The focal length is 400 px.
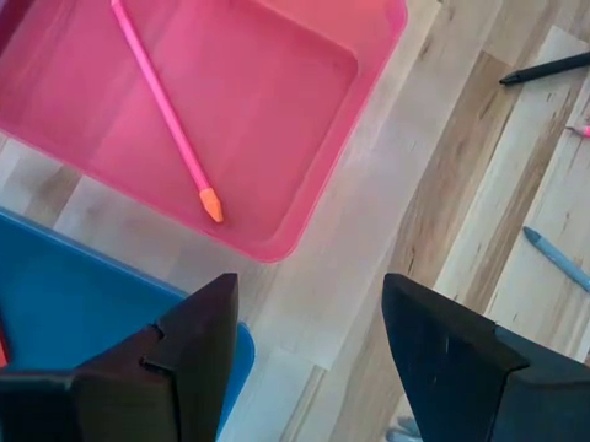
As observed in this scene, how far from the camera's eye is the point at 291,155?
0.975ft

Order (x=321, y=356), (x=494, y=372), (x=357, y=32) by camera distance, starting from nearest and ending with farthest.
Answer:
(x=494, y=372)
(x=321, y=356)
(x=357, y=32)

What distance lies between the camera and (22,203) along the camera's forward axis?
0.273 m

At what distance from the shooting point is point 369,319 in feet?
0.962

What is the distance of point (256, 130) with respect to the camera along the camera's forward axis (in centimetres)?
29.6

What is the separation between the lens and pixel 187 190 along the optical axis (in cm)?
28.6

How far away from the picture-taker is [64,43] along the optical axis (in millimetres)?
284

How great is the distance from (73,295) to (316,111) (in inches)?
8.66

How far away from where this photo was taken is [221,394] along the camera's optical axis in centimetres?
8.6

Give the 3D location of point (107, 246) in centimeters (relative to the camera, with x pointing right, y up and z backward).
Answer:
(-13.3, -1.8, -27.7)

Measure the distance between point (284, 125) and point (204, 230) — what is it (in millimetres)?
97

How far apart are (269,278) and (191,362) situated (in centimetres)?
22.5

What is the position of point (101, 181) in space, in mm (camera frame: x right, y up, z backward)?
(-135, 28, -272)

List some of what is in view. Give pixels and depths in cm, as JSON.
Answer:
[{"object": "pink pencil", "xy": [167, 113], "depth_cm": 28.6}]

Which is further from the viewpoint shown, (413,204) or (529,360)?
(413,204)

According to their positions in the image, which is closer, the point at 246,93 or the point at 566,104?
the point at 246,93

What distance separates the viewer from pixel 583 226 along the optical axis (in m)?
0.318

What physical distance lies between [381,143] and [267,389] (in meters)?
0.200
